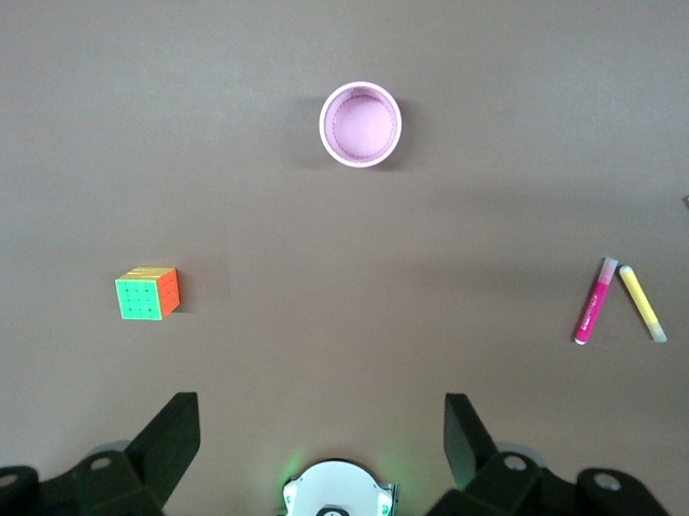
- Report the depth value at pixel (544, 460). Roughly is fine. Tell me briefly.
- That's 68 cm.
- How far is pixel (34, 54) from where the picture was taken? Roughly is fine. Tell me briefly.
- Maybe 54 cm.
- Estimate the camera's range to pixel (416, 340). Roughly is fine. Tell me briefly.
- The depth is 63 cm.
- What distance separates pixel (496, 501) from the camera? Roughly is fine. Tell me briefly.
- It's about 9 cm away.
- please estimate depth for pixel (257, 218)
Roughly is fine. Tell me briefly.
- 59 cm or so.
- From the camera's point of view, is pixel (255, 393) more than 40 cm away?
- yes
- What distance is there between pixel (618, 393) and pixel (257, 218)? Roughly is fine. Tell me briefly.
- My estimate is 61 cm.
